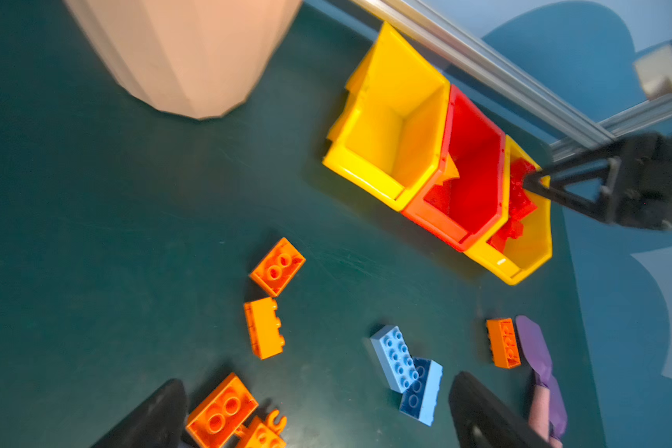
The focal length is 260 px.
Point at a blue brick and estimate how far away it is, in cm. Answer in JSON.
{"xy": [388, 343], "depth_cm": 30.4}
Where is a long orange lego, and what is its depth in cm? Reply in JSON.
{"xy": [277, 268], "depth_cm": 26.3}
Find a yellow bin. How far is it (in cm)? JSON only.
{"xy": [388, 129], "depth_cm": 39.3}
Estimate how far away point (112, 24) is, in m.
0.165
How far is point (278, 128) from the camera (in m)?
0.320
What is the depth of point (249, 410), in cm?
23.1
